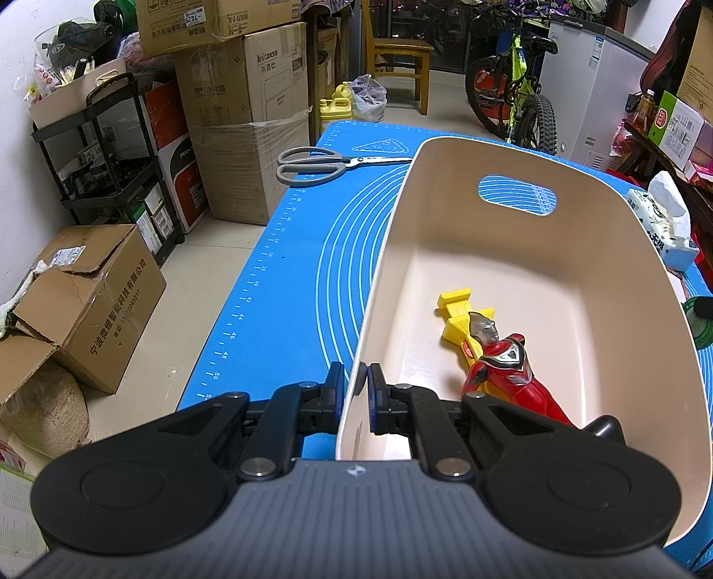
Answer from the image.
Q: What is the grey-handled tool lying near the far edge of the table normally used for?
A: Cutting materials
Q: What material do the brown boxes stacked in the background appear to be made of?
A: Corrugated cardboard
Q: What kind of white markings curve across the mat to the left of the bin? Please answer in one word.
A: Arcs
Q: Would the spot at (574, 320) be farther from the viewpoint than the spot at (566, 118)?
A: no
